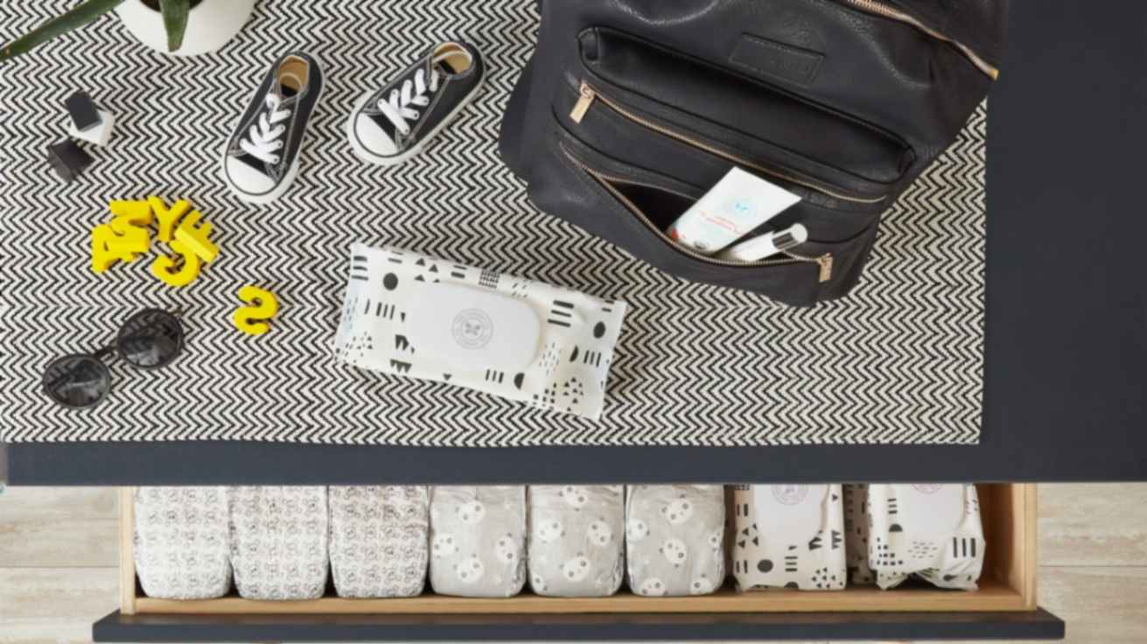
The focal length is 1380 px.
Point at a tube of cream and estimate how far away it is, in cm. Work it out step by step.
Position in the image: (730, 212)
Endpoints: (674, 239), (784, 188)
Apparent span = sqrt((784 - 674)**2 + (239 - 188)**2) = 121 px
True span ~ 8.7 cm
Depth = focal length * true span / apparent span = 1380 * 8.7 / 121 = 99.2 cm
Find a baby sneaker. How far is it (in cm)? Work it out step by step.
Position in the image: (273, 129)
Endpoints: (243, 199), (304, 54)
Apparent span = sqrt((304 - 243)**2 + (199 - 54)**2) = 157 px
True span ~ 12.7 cm
Depth = focal length * true span / apparent span = 1380 * 12.7 / 157 = 111.6 cm
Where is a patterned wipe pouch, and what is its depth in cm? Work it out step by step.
Position in the image: (479, 331)
Endpoints: (343, 301), (609, 360)
Apparent span = sqrt((609 - 343)**2 + (360 - 301)**2) = 272 px
True span ~ 21.9 cm
Depth = focal length * true span / apparent span = 1380 * 21.9 / 272 = 111.1 cm
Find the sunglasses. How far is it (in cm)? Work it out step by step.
Position in the image: (129, 346)
Endpoints: (48, 395), (179, 324)
Apparent span = sqrt((179 - 48)**2 + (395 - 324)**2) = 149 px
True span ~ 12.1 cm
Depth = focal length * true span / apparent span = 1380 * 12.1 / 149 = 112.1 cm
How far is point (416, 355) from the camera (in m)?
1.106
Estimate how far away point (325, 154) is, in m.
1.136
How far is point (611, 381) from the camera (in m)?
1.145
